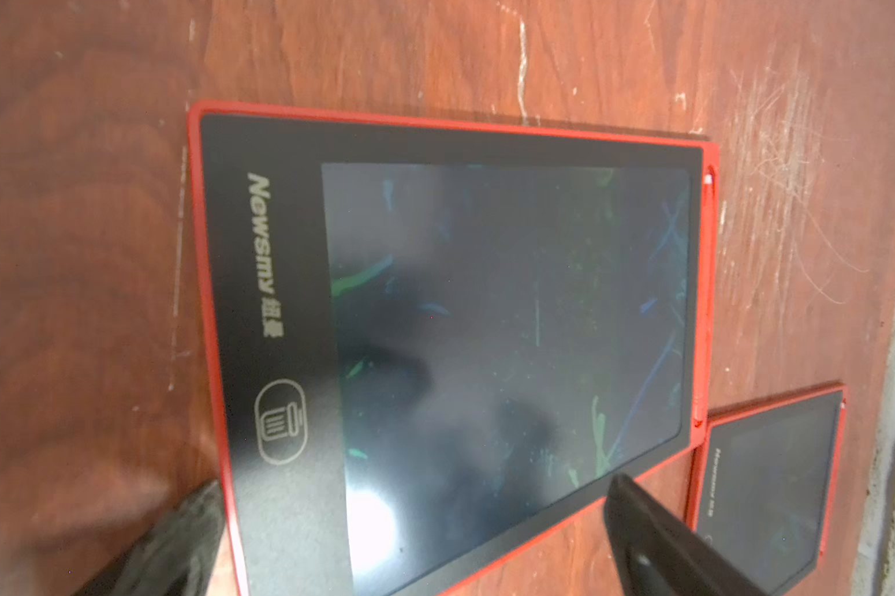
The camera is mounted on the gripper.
Q1. State whether the tablet at (454, 283) appears left or right of the gripper.
A1. Right.

Q2. With 2 cm more along my pointing direction, would I still be short of the tablet at (454, 283)? Write 1 for yes and 0 for no.
A2. 1

